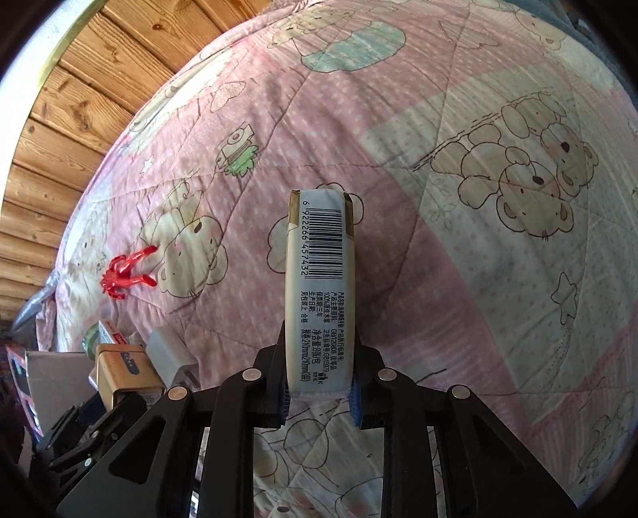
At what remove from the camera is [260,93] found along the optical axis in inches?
7.83

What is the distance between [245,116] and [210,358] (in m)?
0.215

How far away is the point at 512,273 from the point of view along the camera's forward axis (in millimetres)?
108

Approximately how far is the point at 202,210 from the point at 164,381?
5.64 inches

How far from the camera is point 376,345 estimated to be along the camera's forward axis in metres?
0.129

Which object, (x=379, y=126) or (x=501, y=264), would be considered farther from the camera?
(x=379, y=126)

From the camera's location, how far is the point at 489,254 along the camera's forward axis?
0.117 m

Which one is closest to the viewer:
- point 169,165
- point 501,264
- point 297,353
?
point 297,353

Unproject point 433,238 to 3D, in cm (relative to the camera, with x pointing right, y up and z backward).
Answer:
(6.8, 1.6, -13.1)

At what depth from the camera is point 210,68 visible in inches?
9.81

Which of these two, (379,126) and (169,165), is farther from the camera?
(169,165)

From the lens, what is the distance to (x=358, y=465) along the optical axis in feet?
0.392

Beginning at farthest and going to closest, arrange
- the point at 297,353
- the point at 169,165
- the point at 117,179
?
the point at 117,179 > the point at 169,165 > the point at 297,353

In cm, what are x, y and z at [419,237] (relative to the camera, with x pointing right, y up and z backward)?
(6.0, 1.7, -13.3)

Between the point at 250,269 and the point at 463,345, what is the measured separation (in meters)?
0.143

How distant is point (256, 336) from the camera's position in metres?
0.156

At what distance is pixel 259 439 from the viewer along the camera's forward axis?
14.3cm

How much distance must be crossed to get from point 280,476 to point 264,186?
220mm

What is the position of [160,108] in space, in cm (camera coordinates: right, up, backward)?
(-24.2, 24.7, -26.9)

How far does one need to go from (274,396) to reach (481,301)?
11.6 centimetres

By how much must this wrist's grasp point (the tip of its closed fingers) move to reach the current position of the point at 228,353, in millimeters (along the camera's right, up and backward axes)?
(-63, -25, -32)

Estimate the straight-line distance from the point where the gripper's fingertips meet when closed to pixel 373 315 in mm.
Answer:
32

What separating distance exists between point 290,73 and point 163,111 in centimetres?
22.0

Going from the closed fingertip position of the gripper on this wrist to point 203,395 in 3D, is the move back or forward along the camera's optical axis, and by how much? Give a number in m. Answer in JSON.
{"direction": "back", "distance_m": 0.059}

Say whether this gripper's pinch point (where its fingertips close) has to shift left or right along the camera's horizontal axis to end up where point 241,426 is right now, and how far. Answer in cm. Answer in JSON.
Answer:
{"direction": "left", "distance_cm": 2.1}

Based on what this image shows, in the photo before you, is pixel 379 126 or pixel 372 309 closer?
pixel 372 309

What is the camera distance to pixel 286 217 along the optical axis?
0.164 meters
